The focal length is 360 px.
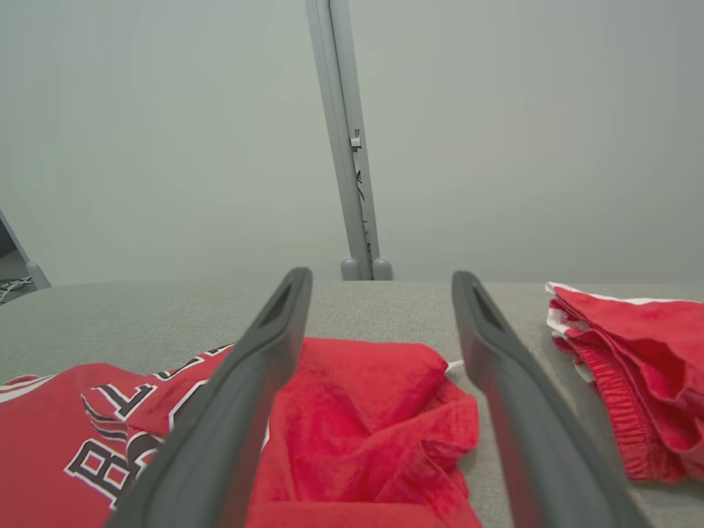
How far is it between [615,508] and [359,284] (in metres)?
0.41

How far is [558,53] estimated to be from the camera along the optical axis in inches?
19.59

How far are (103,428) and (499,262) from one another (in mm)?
634

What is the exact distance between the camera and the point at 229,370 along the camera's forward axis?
3.04 inches

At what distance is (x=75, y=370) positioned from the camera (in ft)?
0.99

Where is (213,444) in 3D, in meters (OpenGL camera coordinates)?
(-0.023, -0.031, -0.063)

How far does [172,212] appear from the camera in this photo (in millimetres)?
868

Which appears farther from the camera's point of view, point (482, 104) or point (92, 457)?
point (482, 104)

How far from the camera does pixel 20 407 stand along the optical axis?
28.7 cm

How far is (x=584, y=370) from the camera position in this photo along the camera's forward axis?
0.806ft

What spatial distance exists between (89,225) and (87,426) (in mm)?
882

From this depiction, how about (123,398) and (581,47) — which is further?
(581,47)

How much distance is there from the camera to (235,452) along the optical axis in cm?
6.4

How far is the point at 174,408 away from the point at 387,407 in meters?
0.14

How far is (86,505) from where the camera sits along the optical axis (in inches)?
8.79

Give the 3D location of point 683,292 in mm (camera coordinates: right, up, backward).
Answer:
(359, -32, -352)
